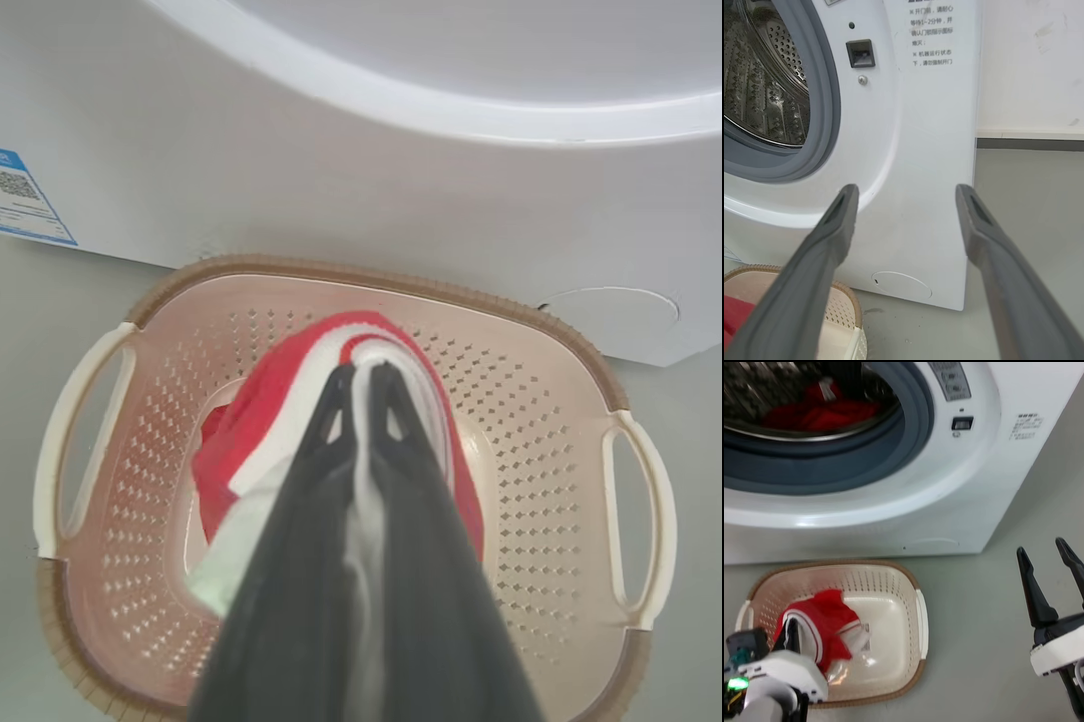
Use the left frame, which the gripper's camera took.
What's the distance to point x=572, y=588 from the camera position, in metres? 0.300 metres.
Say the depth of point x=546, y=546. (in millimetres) 334 millimetres.
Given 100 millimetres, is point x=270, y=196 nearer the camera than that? No.
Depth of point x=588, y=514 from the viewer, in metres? 0.307 metres.
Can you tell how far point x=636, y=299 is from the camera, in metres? 0.353 metres.
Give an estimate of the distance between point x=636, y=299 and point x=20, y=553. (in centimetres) 48.7 centimetres.
